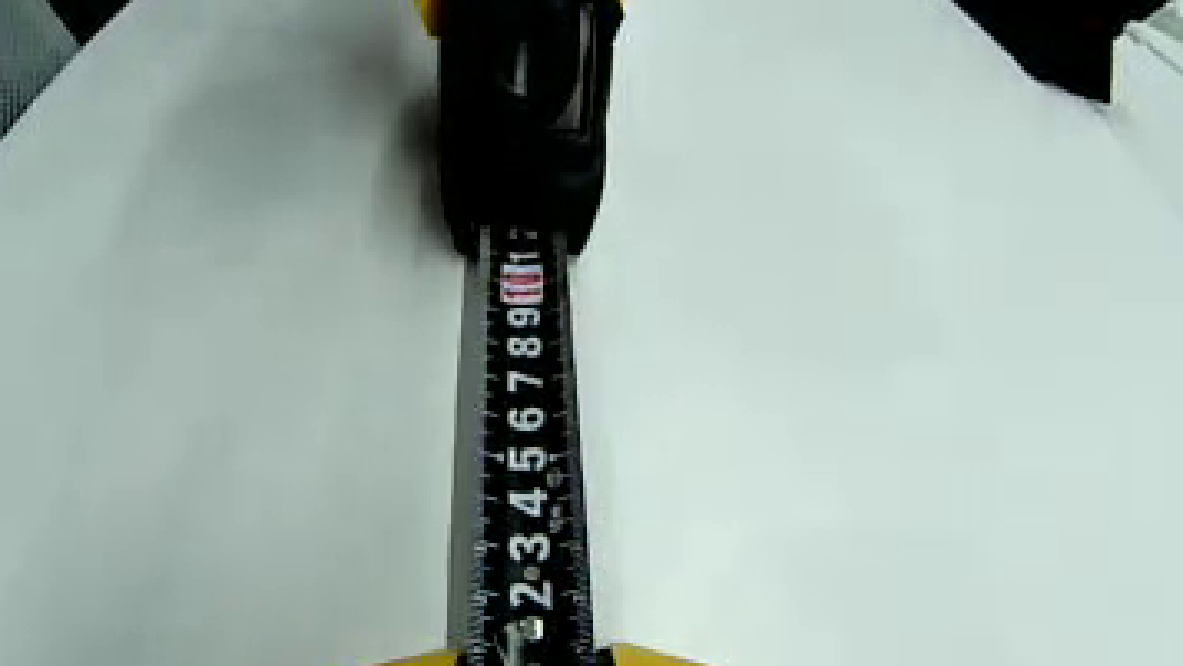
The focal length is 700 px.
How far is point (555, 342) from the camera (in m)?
0.165
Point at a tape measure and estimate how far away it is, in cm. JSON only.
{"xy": [531, 564], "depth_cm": 12.9}
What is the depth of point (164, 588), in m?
0.131
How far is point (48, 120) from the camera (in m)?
0.252
